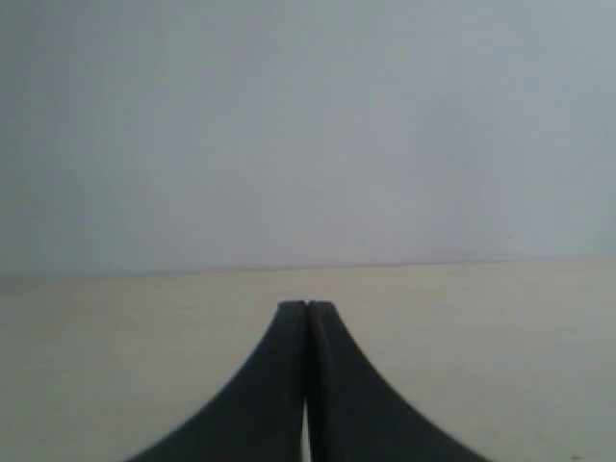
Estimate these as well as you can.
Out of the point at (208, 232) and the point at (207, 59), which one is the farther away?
point at (208, 232)
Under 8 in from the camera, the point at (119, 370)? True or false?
False
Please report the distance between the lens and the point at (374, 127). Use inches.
26.3
